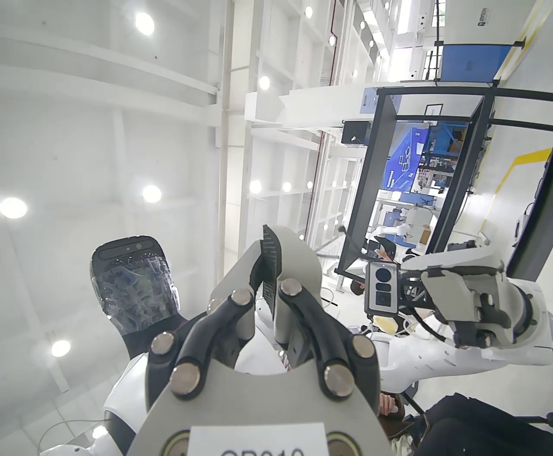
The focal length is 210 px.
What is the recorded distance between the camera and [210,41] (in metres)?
2.540

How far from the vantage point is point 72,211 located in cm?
206.4

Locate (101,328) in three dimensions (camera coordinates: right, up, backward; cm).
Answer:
(-215.3, -131.0, -258.5)

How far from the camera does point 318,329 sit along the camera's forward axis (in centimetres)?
7.1

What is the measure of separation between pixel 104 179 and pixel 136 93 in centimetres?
101.3

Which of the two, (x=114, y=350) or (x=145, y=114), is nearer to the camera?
(x=145, y=114)

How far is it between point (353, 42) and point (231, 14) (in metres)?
2.975

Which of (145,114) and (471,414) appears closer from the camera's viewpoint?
(471,414)

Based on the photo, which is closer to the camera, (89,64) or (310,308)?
(310,308)

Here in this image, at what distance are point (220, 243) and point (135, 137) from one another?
1.802 metres

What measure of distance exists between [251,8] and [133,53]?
58.16 inches

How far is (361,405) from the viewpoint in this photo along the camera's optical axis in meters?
0.052

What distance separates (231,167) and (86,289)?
91.47 inches

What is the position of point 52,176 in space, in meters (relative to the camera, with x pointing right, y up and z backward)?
(-2.078, 0.493, -1.862)

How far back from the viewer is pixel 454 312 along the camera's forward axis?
15.9 centimetres

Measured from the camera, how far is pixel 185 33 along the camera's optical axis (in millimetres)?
2306

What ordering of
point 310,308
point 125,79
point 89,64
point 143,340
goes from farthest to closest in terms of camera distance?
point 125,79 > point 89,64 > point 143,340 > point 310,308

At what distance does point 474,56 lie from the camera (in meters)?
2.097

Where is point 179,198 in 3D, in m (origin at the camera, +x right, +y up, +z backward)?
(-1.234, 0.378, -2.840)

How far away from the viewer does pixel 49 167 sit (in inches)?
72.09

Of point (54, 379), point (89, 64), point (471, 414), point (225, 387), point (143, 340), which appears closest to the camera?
point (225, 387)

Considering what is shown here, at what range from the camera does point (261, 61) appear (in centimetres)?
280.6

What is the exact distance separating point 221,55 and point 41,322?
12.783 ft
